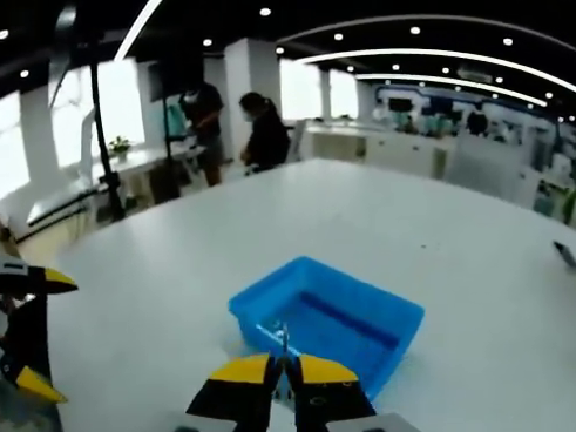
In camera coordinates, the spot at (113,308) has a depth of 29.0 centimeters.
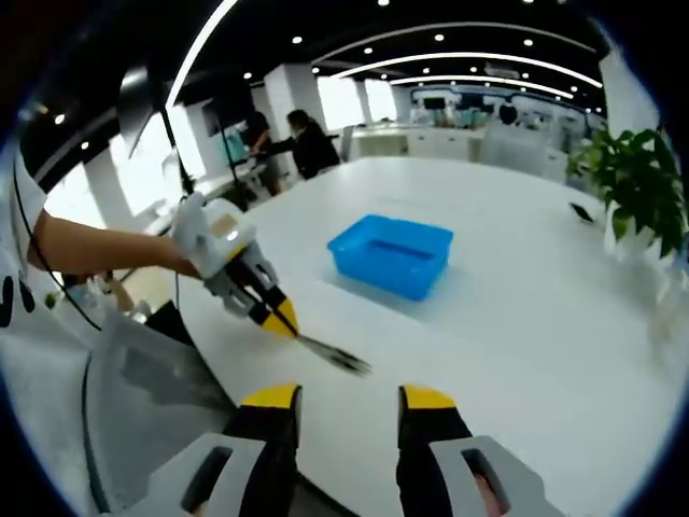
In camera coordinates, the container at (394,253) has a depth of 39.4 centimeters.
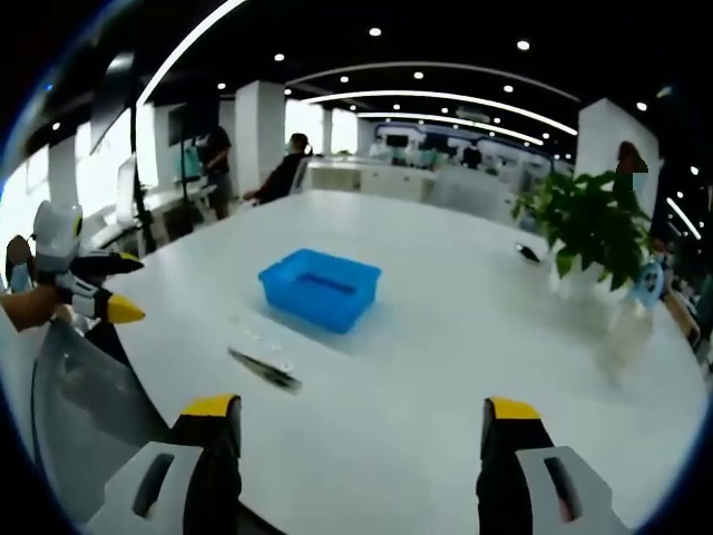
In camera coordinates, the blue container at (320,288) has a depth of 42.3 centimeters.
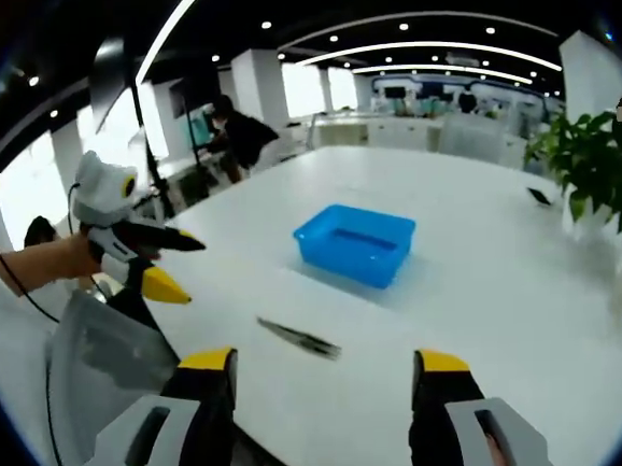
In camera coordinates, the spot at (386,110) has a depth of 466.4 centimeters.
